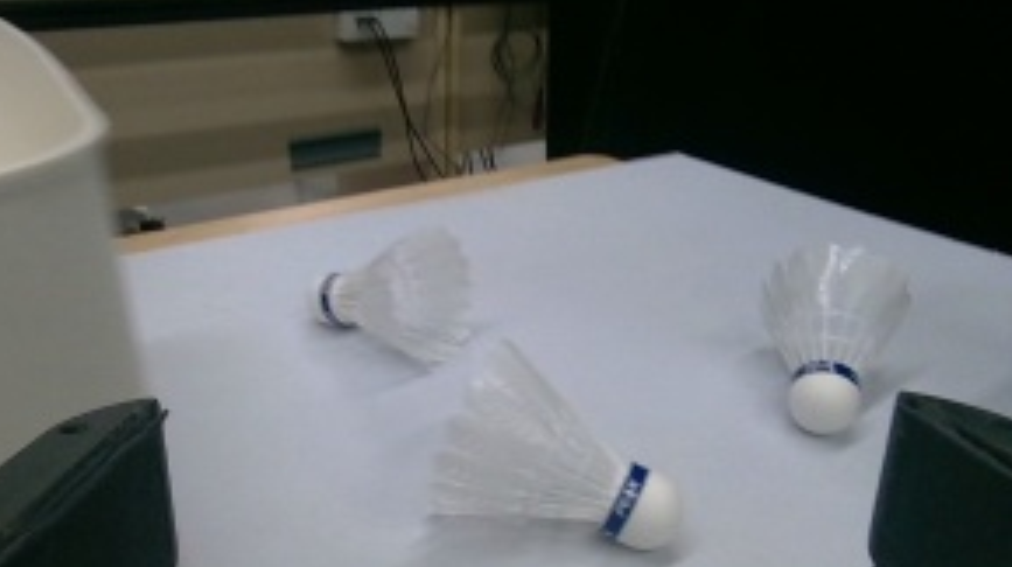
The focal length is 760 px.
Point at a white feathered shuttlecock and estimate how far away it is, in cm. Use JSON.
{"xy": [835, 292], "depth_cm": 31.9}
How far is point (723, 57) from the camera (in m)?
1.280
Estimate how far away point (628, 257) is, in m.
0.469
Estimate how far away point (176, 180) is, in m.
1.489
